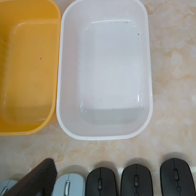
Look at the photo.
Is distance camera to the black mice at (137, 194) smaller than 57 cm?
Yes.
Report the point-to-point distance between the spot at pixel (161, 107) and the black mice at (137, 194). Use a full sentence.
Taking depth into account, the spot at pixel (161, 107) and the black mice at (137, 194) are 14.9 cm apart.
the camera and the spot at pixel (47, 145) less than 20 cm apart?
No.
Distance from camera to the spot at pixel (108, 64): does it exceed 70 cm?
No.
